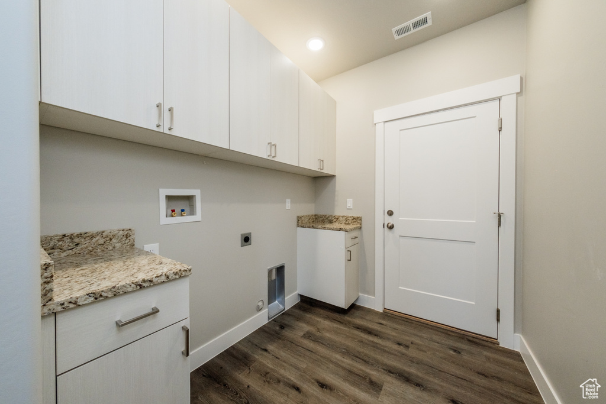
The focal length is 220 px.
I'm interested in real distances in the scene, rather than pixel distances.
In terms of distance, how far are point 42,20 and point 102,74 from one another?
0.19m

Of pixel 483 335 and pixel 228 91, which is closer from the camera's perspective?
pixel 228 91

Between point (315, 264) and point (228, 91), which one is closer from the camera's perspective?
point (228, 91)

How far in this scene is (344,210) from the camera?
2586 mm

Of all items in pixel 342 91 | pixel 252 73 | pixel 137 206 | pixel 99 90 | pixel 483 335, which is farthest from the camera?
pixel 342 91

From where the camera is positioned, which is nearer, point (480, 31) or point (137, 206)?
point (137, 206)

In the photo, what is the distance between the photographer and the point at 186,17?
115cm

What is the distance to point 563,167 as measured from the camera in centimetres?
116

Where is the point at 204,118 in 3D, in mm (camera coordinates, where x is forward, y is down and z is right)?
(1239, -469, -554)

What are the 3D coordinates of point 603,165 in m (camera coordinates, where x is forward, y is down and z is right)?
(0.87, -0.14, 1.18)

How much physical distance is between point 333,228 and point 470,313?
1.38m

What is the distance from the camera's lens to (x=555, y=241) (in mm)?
1231

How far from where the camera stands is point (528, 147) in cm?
161

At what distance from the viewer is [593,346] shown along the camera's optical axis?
2.97 ft

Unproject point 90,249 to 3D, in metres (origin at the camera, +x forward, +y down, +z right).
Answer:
(1.12, 0.24, -1.07)

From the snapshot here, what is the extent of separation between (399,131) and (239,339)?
2.42 meters

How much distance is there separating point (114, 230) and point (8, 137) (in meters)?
0.83

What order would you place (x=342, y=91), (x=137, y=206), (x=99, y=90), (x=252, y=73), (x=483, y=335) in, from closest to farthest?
(x=99, y=90) < (x=137, y=206) < (x=252, y=73) < (x=483, y=335) < (x=342, y=91)

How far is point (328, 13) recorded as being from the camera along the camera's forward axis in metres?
1.76

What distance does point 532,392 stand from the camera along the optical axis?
4.37ft

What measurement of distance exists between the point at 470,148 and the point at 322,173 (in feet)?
4.48

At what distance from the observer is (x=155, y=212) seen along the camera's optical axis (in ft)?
4.43

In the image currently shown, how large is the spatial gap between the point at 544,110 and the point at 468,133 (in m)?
0.54
